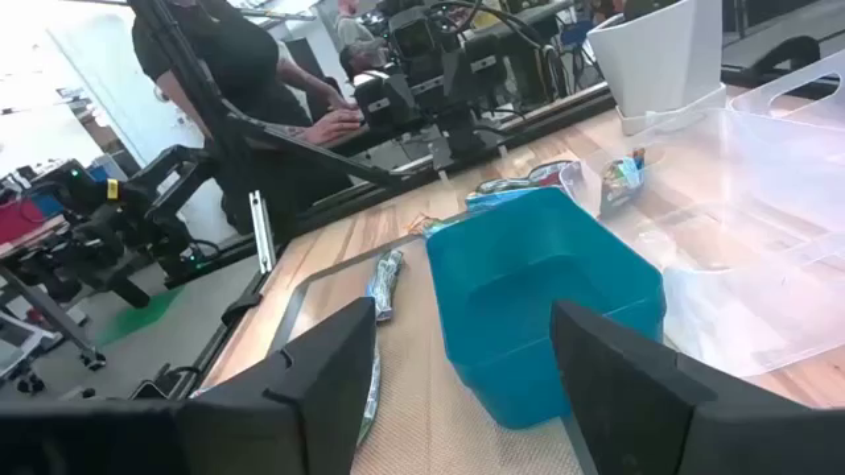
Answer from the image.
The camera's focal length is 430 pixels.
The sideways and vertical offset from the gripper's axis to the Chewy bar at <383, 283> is 0.054 m to the left and 0.155 m down.
